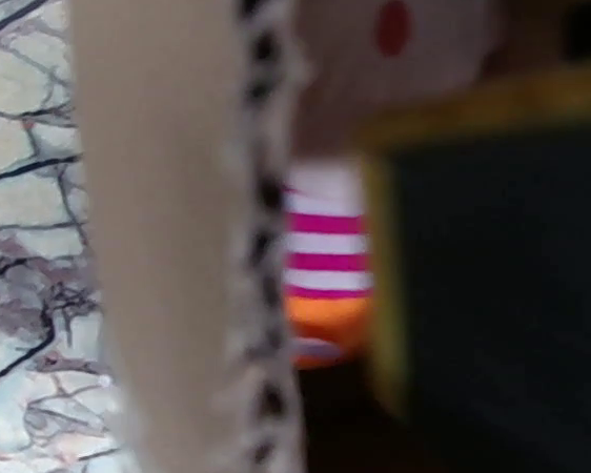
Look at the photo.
Camera-to-spot at (427, 35) range? Tell me briefly.
=> I'd estimate 179 millimeters.
Please report the distance between the lens and the spot at (319, 185). Tell me briefly.
=> 202 millimeters, roughly.
Next, the distance between the spot at (47, 27) and the spot at (427, 35). Tell me briefly.
=> roughly 311 millimeters
Please report the distance between the lens and the spot at (16, 75). Tell me briefly.
=> Maybe 402 millimeters.
Find the depth of the spot at (337, 193). Tell me briefly.
=> It's roughly 205 millimeters from the lens.
